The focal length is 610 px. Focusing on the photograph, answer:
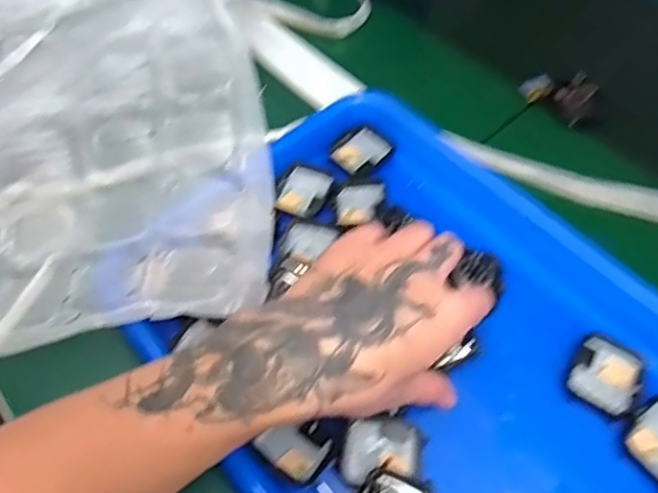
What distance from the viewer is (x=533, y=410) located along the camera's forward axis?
361 millimetres

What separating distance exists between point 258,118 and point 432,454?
235mm

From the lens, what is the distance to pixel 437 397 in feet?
1.149

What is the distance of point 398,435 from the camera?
35.1 centimetres

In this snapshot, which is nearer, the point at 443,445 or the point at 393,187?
the point at 443,445

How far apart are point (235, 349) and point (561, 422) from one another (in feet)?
0.656

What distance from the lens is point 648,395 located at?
35.8cm

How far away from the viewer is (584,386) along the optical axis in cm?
36.2

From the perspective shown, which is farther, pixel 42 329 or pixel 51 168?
pixel 51 168

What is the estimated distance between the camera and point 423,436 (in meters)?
0.352

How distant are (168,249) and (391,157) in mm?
175

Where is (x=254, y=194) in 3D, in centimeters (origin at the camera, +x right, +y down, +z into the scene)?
(-4.8, -3.4, 38.7)

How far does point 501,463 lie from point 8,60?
0.374 metres

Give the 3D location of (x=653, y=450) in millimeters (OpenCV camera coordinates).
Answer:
(175, 109, 348)

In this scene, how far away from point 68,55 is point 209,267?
0.171 meters

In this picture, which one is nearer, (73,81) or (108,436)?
(108,436)

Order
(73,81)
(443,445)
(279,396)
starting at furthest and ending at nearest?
(73,81), (443,445), (279,396)

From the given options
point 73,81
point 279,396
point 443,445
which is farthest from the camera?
point 73,81

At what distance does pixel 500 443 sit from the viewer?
1.161 ft

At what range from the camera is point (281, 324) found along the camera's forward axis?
0.907 ft

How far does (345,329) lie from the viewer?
0.916 feet

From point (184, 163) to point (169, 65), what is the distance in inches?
2.82

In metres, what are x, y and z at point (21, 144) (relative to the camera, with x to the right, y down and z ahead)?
(-0.208, -0.069, 0.396)
